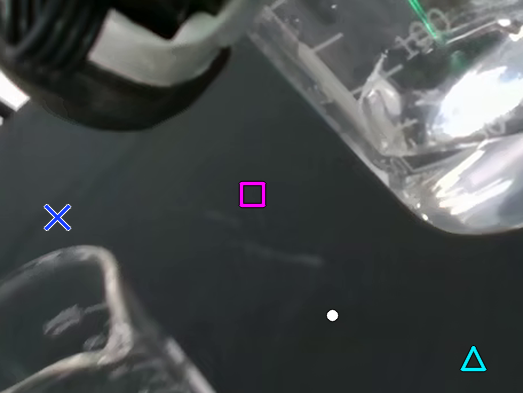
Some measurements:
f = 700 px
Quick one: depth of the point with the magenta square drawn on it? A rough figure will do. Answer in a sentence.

The distance from the camera to the point with the magenta square drawn on it is 44 centimeters.

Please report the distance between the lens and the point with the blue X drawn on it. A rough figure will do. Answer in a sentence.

The point with the blue X drawn on it is at a depth of 53 centimeters.

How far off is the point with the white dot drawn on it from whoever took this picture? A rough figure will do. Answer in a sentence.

The camera is separated from the point with the white dot drawn on it by 32 centimeters.

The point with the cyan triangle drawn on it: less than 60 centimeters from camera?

yes

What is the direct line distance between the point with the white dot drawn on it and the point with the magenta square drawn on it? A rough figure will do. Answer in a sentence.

The distance of the point with the white dot drawn on it from the point with the magenta square drawn on it is about 13 centimeters.

